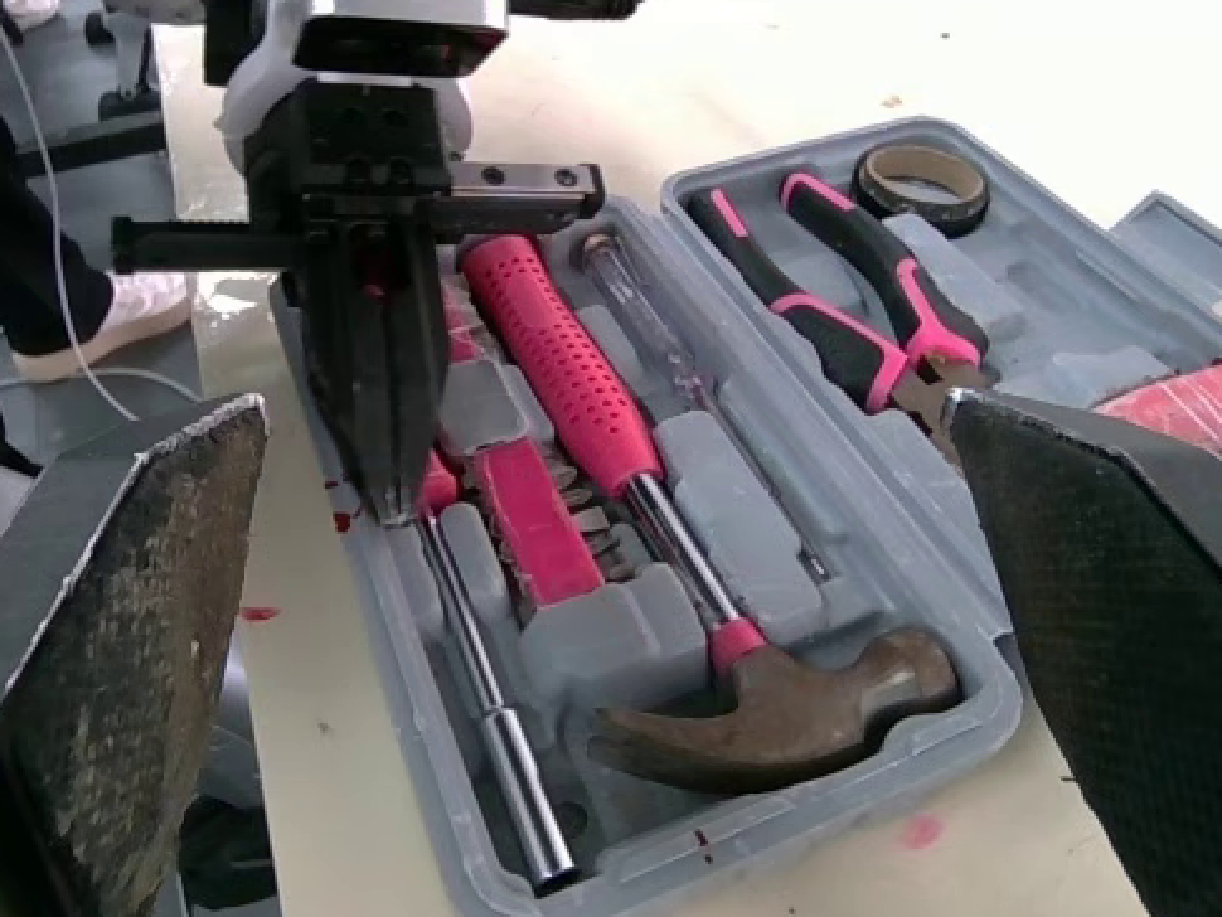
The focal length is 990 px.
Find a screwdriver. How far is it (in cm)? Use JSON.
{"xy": [548, 855], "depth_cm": 17.4}
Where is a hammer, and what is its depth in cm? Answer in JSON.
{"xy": [799, 724], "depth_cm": 19.1}
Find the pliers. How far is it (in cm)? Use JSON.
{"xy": [941, 351], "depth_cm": 26.2}
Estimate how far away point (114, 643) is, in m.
0.07
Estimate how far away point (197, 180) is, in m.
0.37
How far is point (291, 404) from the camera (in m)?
0.28
